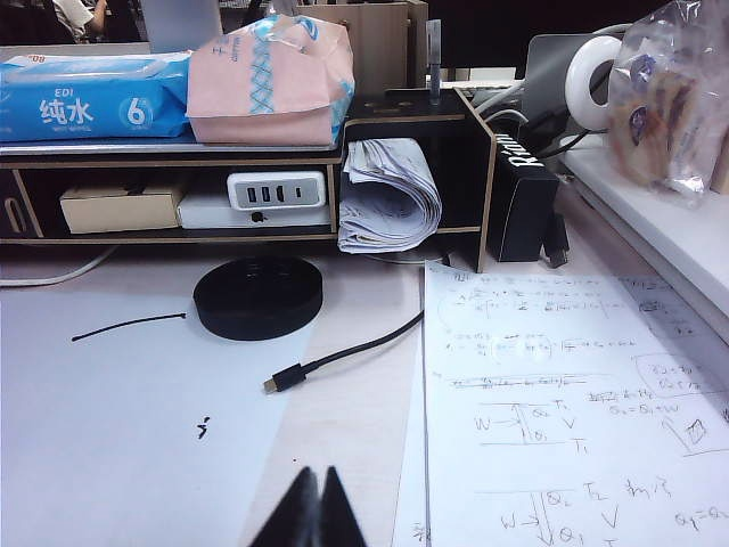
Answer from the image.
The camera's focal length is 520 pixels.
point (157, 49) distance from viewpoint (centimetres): 51.0
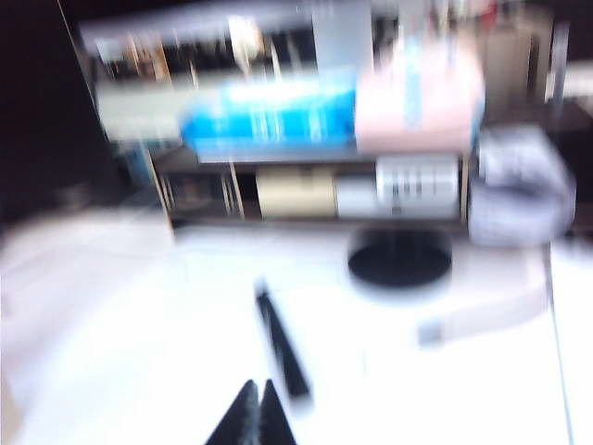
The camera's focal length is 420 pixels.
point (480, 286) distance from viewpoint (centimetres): 38.7
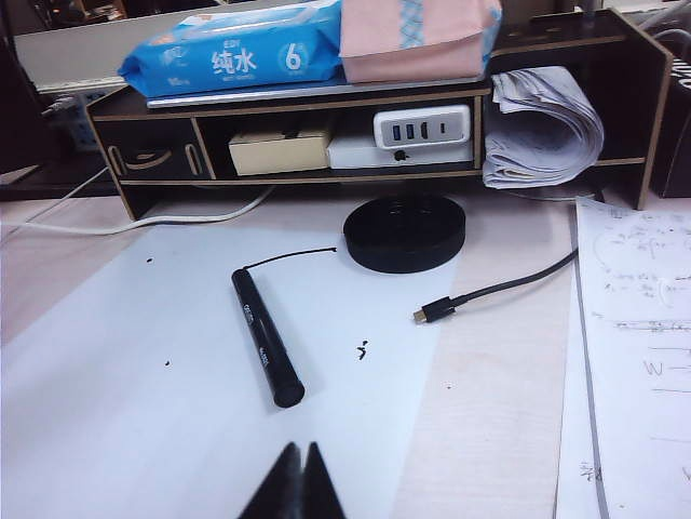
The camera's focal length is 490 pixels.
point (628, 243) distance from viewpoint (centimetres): 36.2
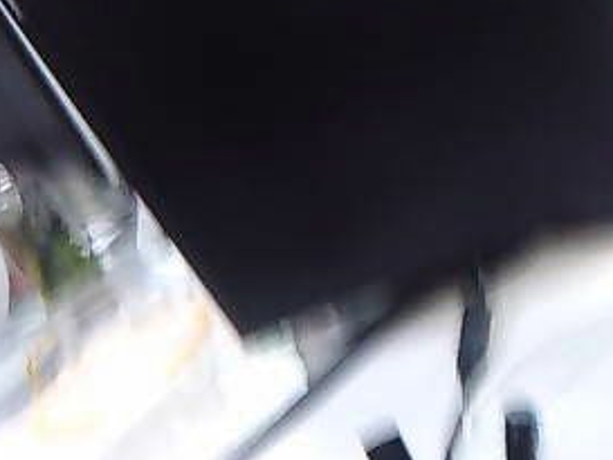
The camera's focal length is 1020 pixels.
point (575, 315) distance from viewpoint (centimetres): 63.3
